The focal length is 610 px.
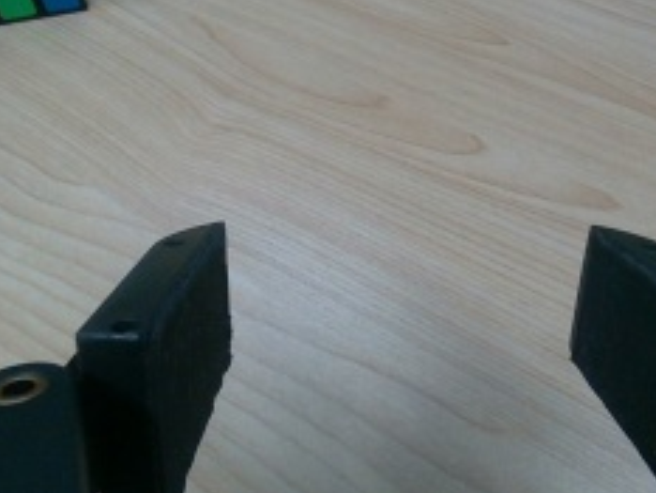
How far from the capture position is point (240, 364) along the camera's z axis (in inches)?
6.82

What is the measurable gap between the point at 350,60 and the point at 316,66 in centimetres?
1.4

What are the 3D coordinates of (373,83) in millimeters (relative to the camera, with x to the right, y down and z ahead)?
(18, -65, 243)

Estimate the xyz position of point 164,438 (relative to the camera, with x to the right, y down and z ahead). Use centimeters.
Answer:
(-1.9, 2.3, 7.3)

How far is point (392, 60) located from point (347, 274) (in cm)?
10.7

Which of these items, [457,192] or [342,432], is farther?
[457,192]

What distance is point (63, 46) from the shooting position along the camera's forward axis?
0.257 meters

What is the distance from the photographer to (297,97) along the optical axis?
0.238 metres

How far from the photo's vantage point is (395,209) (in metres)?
0.206

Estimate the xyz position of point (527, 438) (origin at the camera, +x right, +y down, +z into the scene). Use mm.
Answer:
(53, 51, 161)

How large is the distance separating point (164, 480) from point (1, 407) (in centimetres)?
2.0

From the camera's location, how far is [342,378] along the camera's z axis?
0.171 m

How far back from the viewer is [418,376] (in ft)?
0.562

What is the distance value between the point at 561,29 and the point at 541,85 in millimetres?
42

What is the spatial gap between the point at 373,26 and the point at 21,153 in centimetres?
15.0

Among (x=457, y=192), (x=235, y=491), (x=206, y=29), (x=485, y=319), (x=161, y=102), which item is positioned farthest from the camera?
(x=206, y=29)

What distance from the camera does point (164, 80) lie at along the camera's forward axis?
244 mm

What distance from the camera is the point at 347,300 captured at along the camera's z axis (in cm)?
18.5

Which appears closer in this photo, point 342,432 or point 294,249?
point 342,432

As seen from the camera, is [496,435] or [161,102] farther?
[161,102]

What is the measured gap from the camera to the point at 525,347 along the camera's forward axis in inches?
6.94

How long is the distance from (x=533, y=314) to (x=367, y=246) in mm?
55

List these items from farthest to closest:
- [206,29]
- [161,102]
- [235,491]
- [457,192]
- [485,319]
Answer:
1. [206,29]
2. [161,102]
3. [457,192]
4. [485,319]
5. [235,491]
